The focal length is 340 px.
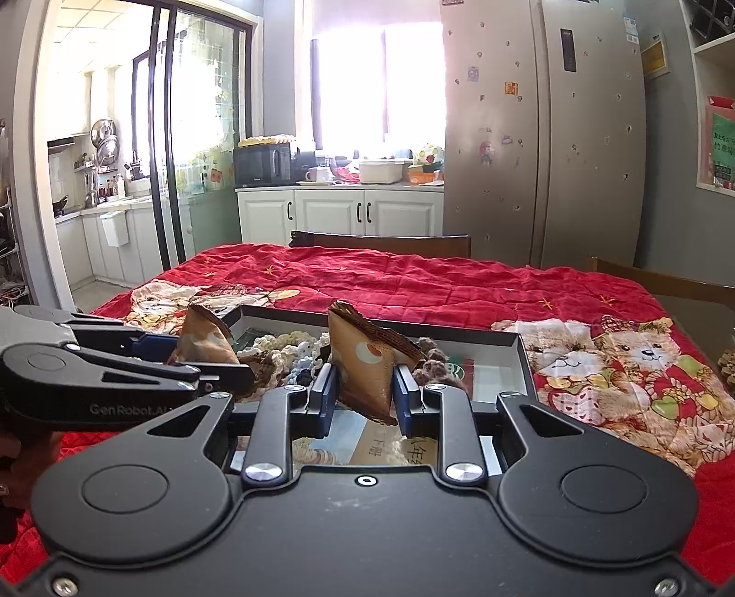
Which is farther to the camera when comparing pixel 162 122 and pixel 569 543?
pixel 162 122

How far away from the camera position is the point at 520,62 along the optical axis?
41.32 inches

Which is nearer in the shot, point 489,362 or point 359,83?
point 489,362

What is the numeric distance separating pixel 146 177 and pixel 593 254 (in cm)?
371.3

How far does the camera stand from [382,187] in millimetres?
1814

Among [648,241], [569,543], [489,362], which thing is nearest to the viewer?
[569,543]

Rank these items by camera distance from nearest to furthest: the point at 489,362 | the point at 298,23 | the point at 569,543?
the point at 569,543 < the point at 489,362 < the point at 298,23

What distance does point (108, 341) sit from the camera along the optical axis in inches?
6.47

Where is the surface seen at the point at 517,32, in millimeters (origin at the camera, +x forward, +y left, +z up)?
(999, -620, 1045)

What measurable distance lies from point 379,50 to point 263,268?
2.070m

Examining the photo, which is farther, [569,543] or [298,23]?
[298,23]

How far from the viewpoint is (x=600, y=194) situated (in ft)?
3.717

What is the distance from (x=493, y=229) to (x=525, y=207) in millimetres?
170

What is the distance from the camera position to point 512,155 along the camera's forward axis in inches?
47.84

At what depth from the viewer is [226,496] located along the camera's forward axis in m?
0.046

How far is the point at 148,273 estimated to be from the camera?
243.1cm

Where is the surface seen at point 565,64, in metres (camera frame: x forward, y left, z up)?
(0.986, -0.810, 0.909)

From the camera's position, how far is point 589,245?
1216 mm

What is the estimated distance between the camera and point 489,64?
109.6cm

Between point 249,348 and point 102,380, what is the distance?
0.264 m

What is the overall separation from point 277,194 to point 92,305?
2015mm

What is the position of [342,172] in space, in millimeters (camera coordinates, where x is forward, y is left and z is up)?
(2034, 138, 722)

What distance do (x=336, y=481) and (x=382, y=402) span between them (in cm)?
7.1
